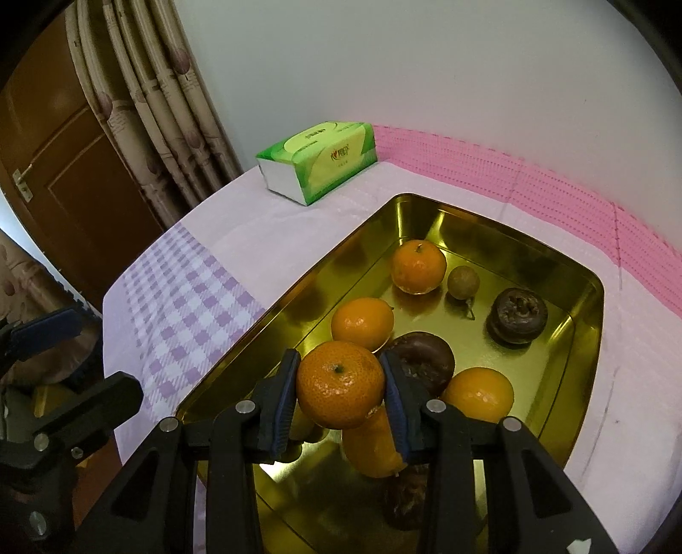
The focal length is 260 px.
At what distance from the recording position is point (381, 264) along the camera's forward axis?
0.218m

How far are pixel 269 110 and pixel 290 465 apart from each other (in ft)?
2.636

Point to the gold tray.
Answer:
[594, 298]

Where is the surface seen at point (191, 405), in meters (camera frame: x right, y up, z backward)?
(-0.095, -0.075, -0.139)

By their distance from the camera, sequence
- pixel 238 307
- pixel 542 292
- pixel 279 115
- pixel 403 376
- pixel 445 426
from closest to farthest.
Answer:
1. pixel 445 426
2. pixel 403 376
3. pixel 542 292
4. pixel 238 307
5. pixel 279 115

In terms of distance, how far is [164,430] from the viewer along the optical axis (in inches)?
2.46

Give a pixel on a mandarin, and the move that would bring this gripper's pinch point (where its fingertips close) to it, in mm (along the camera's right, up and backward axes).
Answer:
(339, 385), offset (-1, -1, 30)

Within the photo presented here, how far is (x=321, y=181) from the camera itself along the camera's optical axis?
30.3 centimetres

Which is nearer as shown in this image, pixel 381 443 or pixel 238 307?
pixel 381 443

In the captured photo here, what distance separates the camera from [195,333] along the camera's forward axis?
9.59 inches

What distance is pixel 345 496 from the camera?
0.124 m

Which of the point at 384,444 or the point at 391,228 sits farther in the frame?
the point at 391,228

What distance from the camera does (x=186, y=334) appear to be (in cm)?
24.4

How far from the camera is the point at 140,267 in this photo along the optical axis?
1.122ft

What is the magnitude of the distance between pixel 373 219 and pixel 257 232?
0.598ft

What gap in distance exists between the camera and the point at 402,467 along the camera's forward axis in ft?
0.352

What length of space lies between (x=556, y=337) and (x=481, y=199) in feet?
0.575

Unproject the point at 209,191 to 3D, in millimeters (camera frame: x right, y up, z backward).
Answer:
(-593, 452, -1043)

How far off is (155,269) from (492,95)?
568 mm
